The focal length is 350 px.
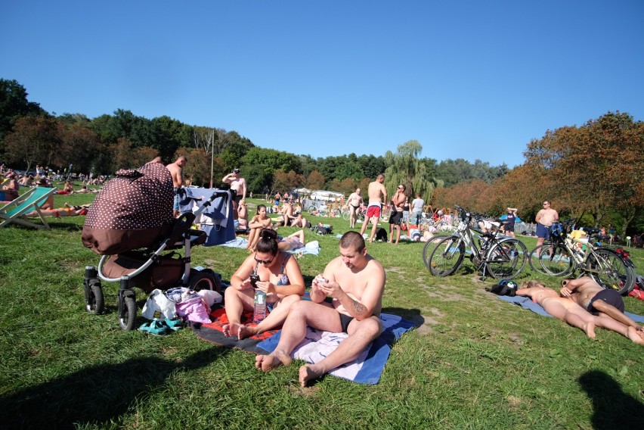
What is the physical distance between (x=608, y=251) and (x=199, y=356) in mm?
8670

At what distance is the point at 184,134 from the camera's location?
240 feet

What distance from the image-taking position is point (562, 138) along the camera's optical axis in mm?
26594

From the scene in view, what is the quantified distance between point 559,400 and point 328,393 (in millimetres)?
1863

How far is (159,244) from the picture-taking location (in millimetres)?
3904

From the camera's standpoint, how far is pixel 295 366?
2.98m

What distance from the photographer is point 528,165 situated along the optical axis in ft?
109

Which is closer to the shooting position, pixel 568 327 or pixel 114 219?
pixel 114 219

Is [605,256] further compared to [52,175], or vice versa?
[52,175]

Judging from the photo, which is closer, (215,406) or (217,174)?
(215,406)

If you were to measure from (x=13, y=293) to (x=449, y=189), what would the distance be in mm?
52101

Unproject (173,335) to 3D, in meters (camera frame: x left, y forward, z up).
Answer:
(1.44, 3.43, -1.17)

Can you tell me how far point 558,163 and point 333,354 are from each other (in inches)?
1219

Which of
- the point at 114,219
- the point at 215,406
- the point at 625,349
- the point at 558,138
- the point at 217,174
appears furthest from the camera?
the point at 217,174

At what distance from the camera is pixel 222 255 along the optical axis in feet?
25.3

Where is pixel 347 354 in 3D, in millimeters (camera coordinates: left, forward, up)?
(-212, 2969, -1168)

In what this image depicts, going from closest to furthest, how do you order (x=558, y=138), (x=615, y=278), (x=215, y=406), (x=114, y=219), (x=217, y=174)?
(x=215, y=406), (x=114, y=219), (x=615, y=278), (x=558, y=138), (x=217, y=174)

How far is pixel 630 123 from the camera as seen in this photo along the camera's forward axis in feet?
79.5

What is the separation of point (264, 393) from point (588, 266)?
842 centimetres

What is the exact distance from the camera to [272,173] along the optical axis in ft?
240

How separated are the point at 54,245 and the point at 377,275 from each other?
6428mm

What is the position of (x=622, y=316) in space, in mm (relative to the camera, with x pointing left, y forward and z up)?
(-3870, 4566, -1300)

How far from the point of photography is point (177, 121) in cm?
7444
